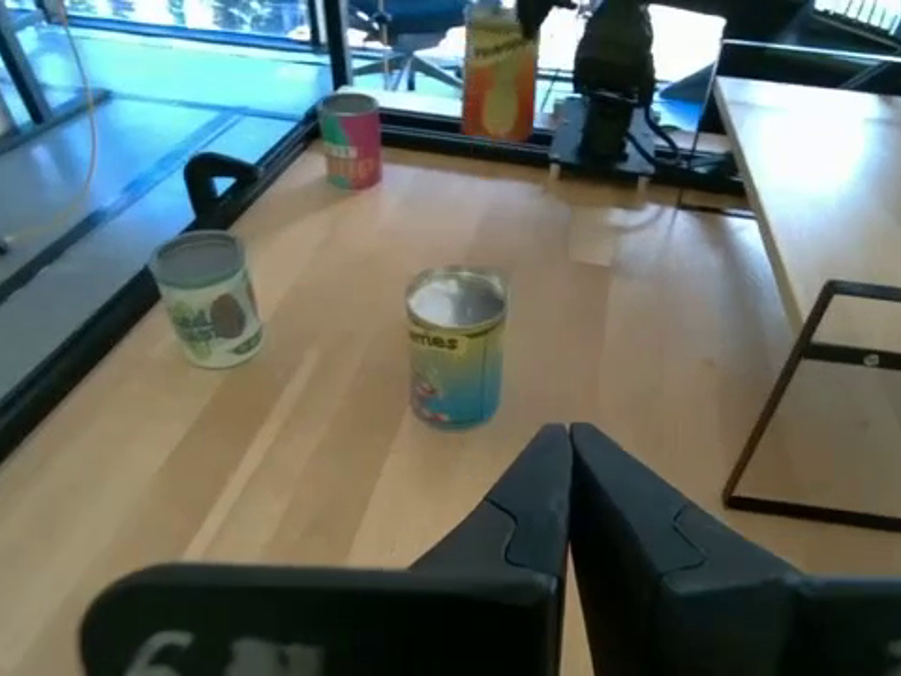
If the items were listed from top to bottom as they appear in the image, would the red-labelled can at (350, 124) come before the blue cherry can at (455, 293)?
Yes

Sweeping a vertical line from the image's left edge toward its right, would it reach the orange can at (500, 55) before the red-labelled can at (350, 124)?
No

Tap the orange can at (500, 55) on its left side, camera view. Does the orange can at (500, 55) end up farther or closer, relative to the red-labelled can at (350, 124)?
Farther

